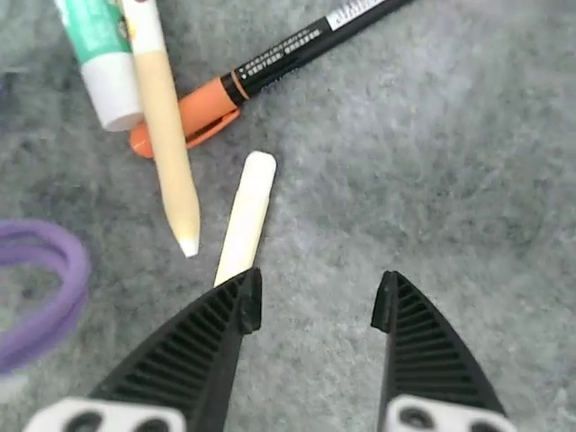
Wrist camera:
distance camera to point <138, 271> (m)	0.166
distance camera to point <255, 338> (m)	0.162
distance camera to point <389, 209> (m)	0.151
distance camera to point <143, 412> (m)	0.073
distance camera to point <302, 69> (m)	0.151
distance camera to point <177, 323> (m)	0.100
